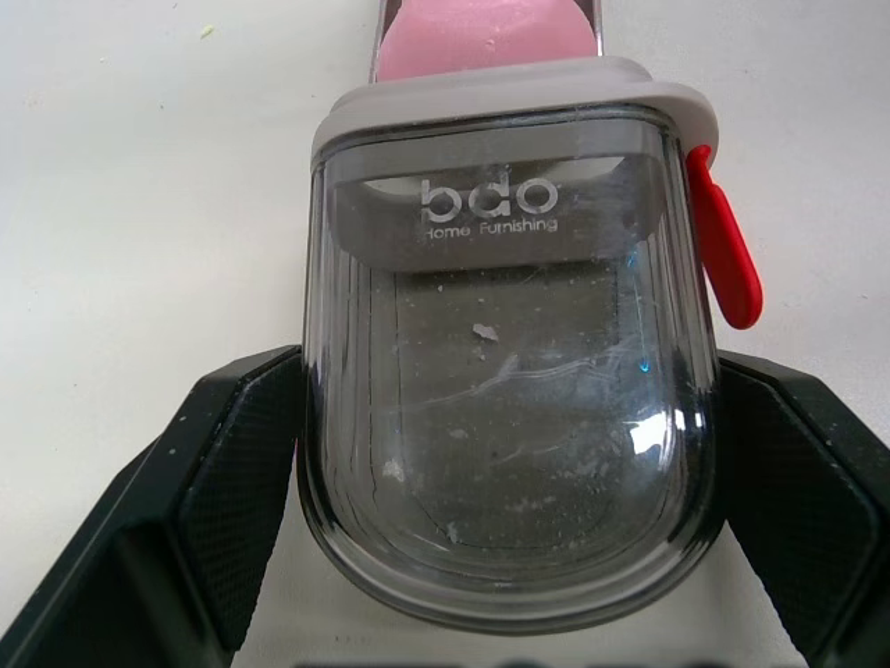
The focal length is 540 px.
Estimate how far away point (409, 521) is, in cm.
8.0
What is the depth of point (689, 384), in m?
0.08
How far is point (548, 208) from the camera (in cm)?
8.7
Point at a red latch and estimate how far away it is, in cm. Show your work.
Position in the image: (725, 252)
Edge pixels: (687, 156), (752, 325)
Size in the image = √((752 − 687)² + (325 − 156)²) = 181 px
Actual size ≈ 3.2 cm
Depth = focal length × actual size / size in the image = 540 × 3.2 / 181 = 9.5 cm
